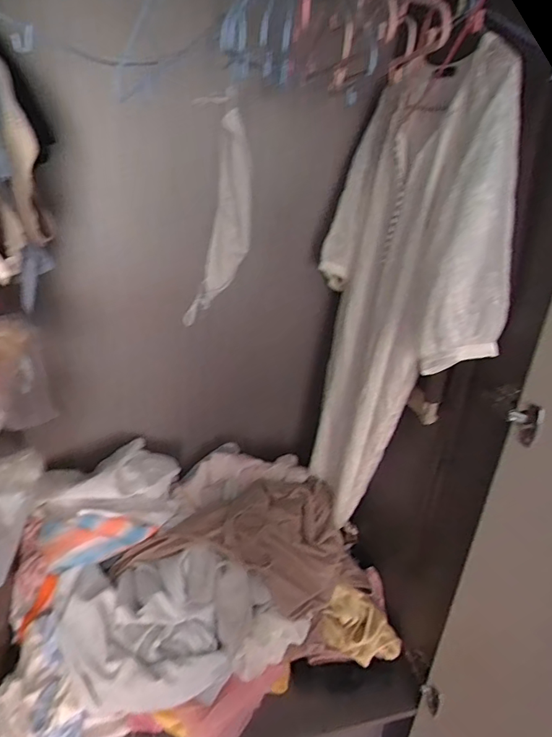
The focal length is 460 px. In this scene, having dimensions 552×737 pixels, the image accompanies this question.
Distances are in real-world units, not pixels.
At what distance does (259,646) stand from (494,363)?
71.0cm

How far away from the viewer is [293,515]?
3.409ft

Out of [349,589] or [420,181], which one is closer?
[420,181]

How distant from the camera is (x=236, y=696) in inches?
35.43

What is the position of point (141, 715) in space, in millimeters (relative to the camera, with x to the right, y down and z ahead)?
(-246, 634, 840)

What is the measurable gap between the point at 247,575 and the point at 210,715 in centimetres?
25.3

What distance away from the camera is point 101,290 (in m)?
1.087

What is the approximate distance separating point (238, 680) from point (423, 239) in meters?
0.907

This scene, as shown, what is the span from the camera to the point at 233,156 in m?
0.589

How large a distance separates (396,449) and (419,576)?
1.114ft

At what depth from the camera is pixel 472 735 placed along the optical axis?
31.85 inches

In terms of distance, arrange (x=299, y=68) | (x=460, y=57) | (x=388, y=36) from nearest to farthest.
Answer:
(x=388, y=36) → (x=460, y=57) → (x=299, y=68)

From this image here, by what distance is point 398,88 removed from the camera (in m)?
0.908

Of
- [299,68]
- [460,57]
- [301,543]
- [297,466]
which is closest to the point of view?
[460,57]

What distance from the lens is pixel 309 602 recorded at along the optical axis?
987 millimetres

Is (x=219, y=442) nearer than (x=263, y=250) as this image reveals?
No

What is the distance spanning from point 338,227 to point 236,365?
17.08 inches

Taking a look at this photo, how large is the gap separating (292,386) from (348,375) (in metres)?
0.237

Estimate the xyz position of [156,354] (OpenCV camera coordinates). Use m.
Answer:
(-0.309, -0.036, 1.188)

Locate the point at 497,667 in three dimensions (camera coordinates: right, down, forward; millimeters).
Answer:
(359, 484, 744)

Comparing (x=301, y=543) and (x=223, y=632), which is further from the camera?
(x=301, y=543)

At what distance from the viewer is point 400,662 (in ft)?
3.111

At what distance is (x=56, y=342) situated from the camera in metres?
1.079
